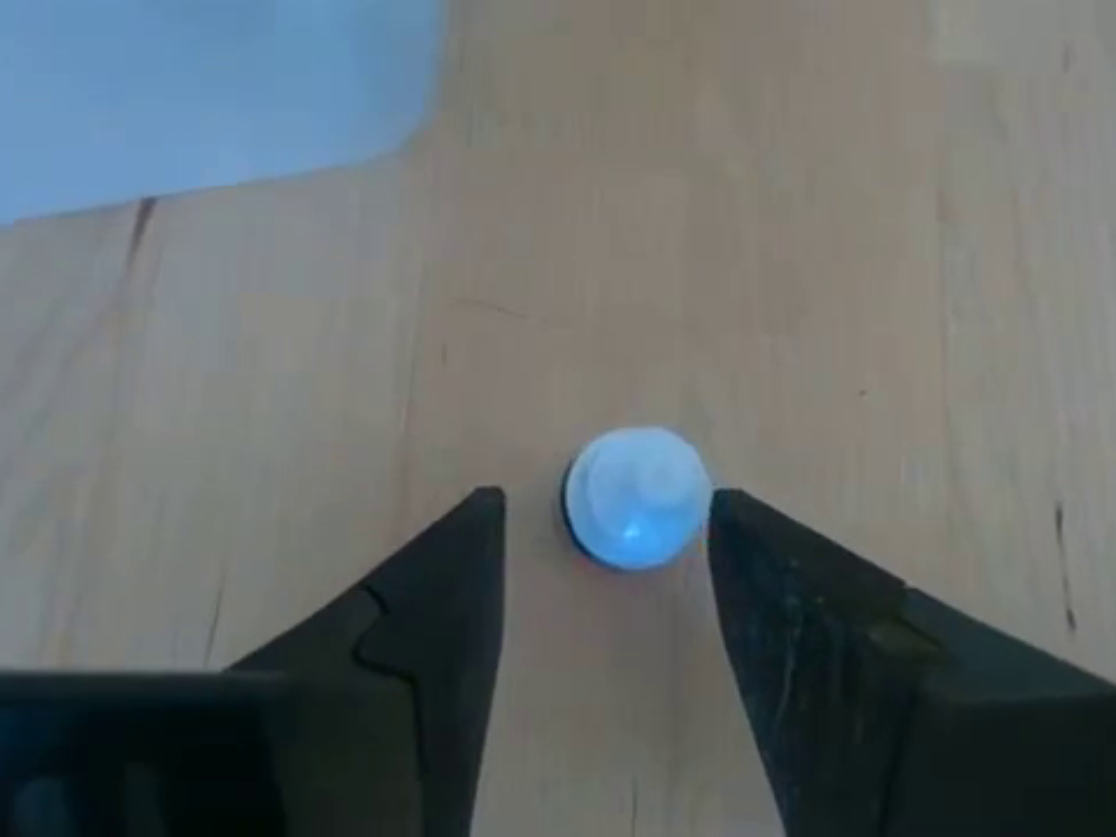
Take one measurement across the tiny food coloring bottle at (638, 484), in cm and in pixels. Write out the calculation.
Actual span ~ 2.2 cm
Endpoints: (638, 428), (638, 570)
Span in the image = 570 - 428 = 142 px
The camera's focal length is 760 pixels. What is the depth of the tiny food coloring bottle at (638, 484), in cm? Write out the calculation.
Distance from the camera = focal length * actual span / span in the image = 760 * 2.2 / 142 = 11.8 cm
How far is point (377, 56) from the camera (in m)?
0.110
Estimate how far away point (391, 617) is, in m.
0.071
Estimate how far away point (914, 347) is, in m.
0.134
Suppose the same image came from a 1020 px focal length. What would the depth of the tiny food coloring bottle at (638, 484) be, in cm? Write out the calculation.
Distance from the camera = focal length * actual span / span in the image = 1020 * 2.2 / 142 = 15.8 cm
